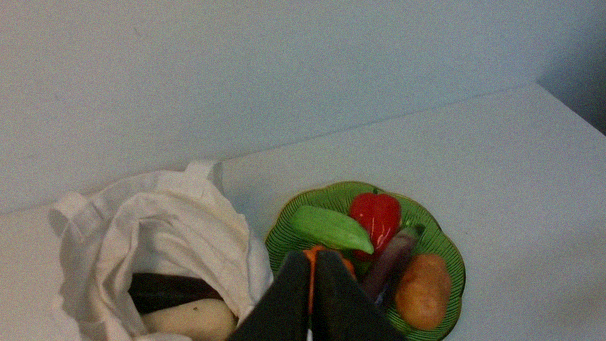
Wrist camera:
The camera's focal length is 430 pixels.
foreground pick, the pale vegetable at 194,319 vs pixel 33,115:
pale vegetable at 194,319
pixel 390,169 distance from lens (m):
0.700
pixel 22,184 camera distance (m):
0.556
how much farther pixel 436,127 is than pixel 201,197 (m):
0.359
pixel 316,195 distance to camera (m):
0.605
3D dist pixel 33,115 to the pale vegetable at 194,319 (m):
0.308
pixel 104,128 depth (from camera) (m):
0.553
